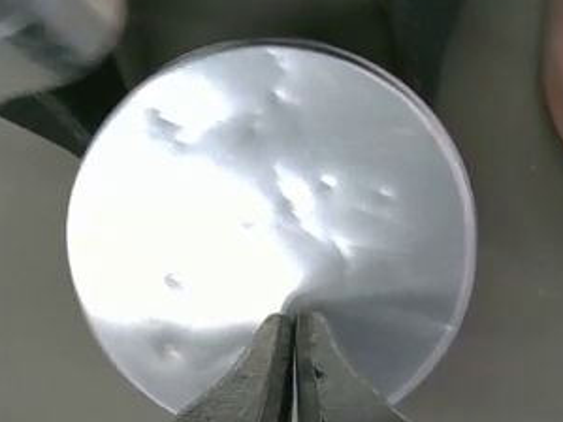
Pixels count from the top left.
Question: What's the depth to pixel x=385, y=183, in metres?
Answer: Around 0.143 m.

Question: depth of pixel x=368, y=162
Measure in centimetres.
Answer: Roughly 14.2 cm.

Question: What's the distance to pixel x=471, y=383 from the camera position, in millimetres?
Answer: Its depth is about 216 mm.

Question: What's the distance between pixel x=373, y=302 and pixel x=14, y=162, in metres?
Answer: Roughly 0.129 m in a straight line.

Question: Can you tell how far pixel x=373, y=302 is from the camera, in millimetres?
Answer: That's 145 mm.

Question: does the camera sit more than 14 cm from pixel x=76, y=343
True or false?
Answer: true

